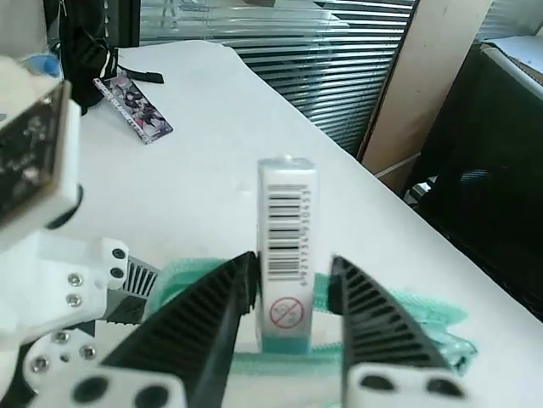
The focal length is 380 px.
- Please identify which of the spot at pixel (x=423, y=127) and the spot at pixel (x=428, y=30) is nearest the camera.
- the spot at pixel (x=428, y=30)
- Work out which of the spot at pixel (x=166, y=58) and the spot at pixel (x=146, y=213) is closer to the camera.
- the spot at pixel (x=146, y=213)
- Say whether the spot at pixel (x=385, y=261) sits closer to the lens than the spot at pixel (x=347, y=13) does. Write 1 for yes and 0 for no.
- 1
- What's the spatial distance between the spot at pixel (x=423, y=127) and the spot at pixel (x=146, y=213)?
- 51.3 inches
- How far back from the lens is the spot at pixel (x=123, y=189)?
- 16.5 inches
